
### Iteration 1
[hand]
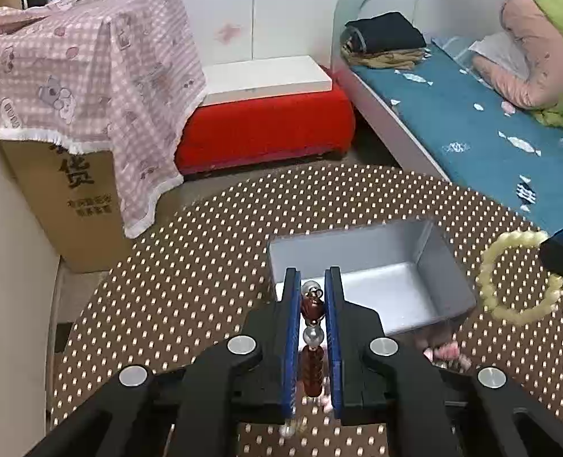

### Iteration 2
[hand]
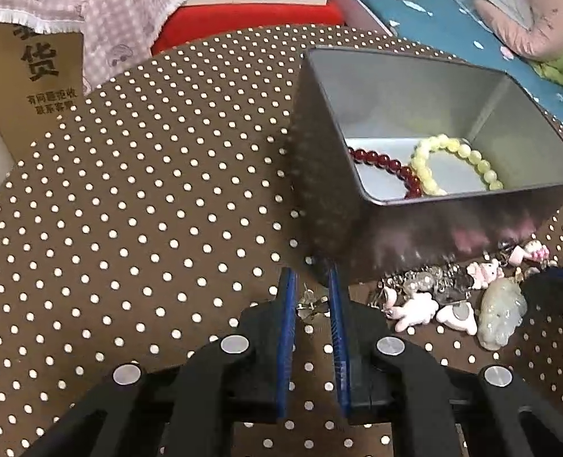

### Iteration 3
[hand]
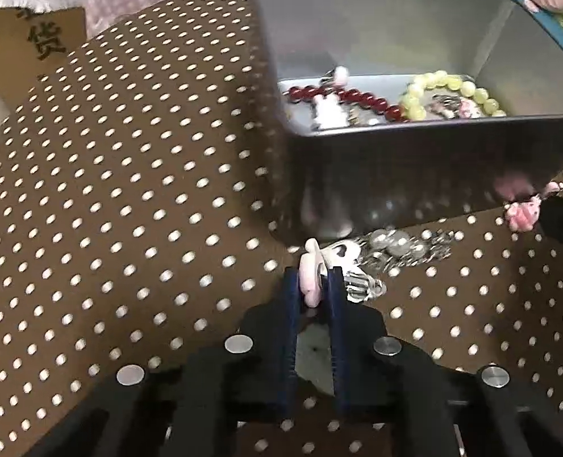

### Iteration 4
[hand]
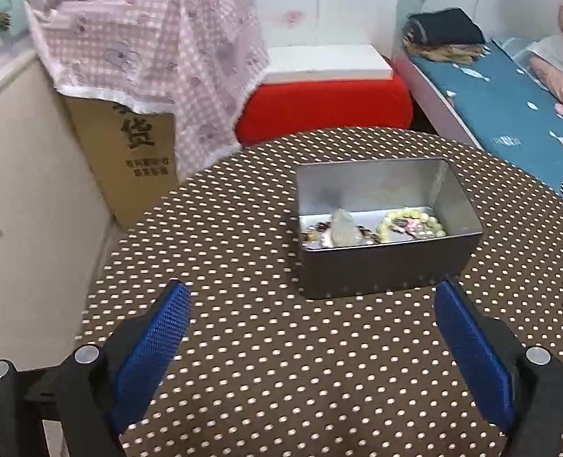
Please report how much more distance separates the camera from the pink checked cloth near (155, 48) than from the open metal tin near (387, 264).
0.473 m

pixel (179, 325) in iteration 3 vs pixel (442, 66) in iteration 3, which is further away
Pixel (442, 66) in iteration 3

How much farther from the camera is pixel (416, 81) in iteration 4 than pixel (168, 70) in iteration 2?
1.065 m

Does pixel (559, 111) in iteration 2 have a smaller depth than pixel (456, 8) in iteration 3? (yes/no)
No

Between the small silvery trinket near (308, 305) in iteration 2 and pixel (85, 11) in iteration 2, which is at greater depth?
Pixel (85, 11) in iteration 2

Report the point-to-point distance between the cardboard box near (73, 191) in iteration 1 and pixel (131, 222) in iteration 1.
0.251 m

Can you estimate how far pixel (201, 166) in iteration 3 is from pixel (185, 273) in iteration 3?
0.051 m

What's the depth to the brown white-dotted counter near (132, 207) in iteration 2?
0.173 m

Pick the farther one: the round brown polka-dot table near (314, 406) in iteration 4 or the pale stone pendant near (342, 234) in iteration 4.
The pale stone pendant

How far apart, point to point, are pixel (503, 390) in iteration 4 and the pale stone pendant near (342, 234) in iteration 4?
0.260 m

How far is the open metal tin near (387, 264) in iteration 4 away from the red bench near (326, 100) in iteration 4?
1.195 m

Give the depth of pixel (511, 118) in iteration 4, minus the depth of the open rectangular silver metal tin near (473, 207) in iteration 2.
0.842 m

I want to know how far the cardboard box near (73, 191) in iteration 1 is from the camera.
0.917 m

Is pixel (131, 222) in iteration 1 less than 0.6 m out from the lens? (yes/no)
No

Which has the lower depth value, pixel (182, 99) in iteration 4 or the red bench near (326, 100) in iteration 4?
Pixel (182, 99) in iteration 4

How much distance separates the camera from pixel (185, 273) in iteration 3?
0.135 m

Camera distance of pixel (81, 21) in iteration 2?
0.547 m

